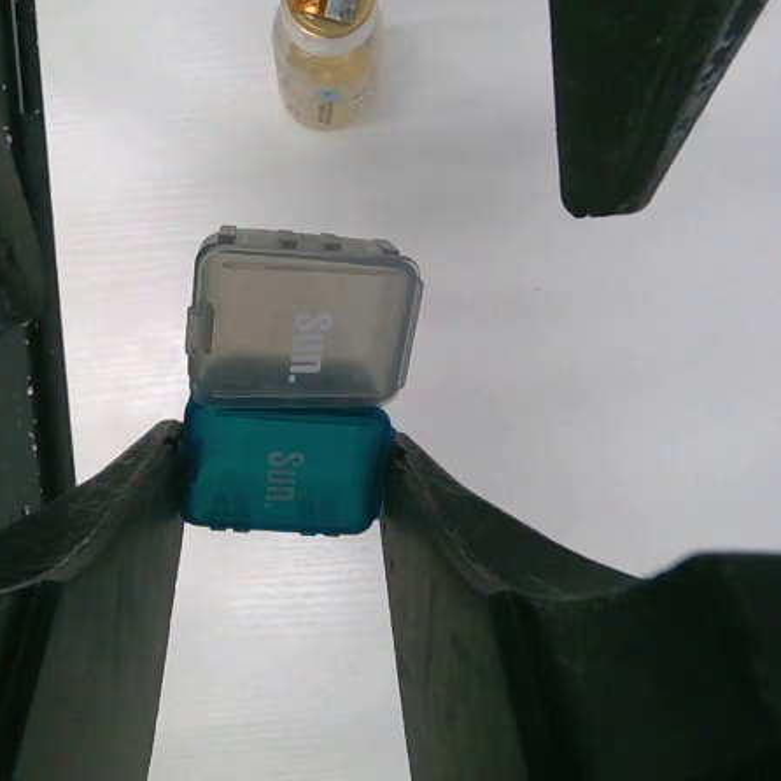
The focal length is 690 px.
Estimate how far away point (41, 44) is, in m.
0.371
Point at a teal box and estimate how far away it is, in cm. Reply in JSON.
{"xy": [286, 463], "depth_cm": 12.9}
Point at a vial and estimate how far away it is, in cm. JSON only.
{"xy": [328, 37], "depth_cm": 27.4}
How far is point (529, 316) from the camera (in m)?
0.364
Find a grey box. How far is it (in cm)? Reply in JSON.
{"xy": [303, 321], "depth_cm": 12.0}
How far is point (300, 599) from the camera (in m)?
0.369
